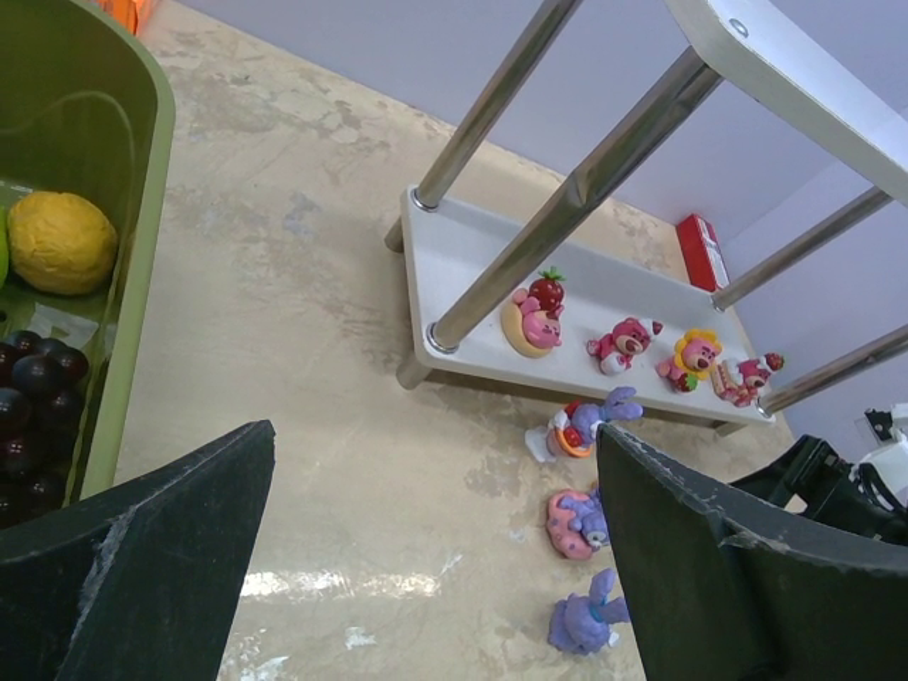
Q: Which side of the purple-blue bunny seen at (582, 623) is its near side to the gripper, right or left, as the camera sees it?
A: left
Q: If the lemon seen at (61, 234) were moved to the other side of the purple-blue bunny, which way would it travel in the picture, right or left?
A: right
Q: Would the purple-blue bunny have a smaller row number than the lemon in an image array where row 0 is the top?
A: no
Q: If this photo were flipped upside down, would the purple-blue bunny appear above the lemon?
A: yes
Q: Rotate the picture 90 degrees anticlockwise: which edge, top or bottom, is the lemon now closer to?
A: bottom
